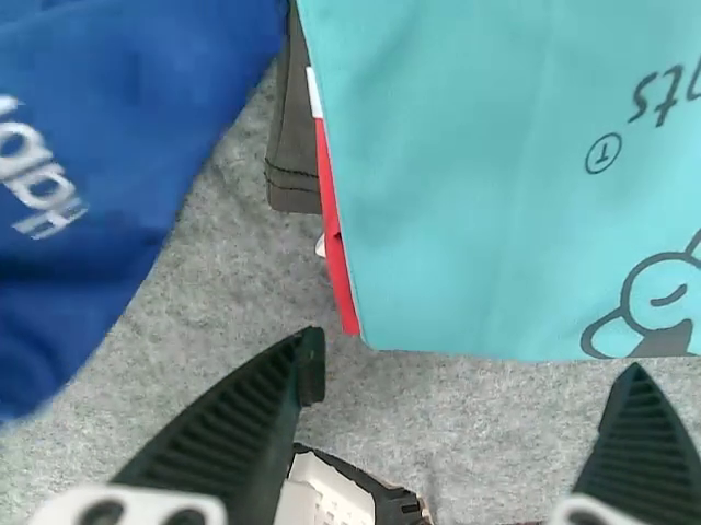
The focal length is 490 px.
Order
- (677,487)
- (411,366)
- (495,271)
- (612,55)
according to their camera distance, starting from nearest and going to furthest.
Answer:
(677,487), (612,55), (495,271), (411,366)

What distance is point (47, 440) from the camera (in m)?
0.269

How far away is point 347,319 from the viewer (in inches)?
7.69

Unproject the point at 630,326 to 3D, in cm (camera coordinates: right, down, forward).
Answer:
(8.7, 2.1, 16.1)

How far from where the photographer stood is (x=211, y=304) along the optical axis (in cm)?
22.7

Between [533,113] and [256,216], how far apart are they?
12.1 centimetres

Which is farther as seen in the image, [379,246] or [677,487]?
[379,246]

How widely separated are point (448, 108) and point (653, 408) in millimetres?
80

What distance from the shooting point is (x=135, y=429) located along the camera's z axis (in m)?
0.264

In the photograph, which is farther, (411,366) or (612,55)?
(411,366)

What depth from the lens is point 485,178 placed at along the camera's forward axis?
132 millimetres

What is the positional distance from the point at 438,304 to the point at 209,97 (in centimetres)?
10.5

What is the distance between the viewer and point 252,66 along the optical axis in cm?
17.2

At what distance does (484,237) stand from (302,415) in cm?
15.5

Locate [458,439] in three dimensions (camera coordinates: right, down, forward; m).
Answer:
(0.051, 0.093, 0.262)

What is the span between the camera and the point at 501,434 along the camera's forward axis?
10.21 inches

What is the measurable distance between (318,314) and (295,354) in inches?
4.40

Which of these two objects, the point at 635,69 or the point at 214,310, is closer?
the point at 635,69

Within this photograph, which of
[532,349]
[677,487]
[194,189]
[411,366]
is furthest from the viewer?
[411,366]

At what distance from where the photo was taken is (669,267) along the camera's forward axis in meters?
0.152

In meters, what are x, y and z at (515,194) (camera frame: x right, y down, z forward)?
(0.042, -0.019, 0.135)

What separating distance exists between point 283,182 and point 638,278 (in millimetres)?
123

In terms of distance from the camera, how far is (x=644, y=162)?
0.441ft
